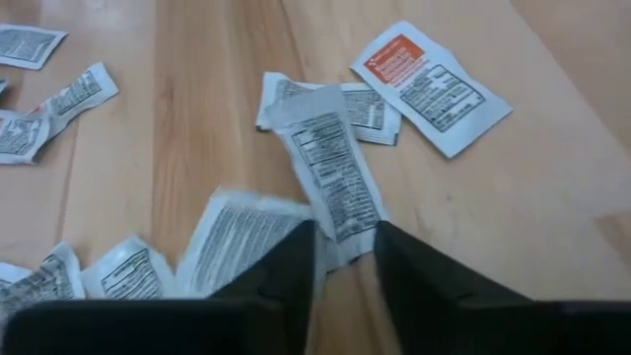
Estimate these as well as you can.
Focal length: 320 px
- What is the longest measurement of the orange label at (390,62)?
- 2.3 centimeters.
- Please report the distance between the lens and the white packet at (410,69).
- 13.5 centimeters.
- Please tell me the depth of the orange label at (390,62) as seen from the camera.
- 13.9 centimeters.
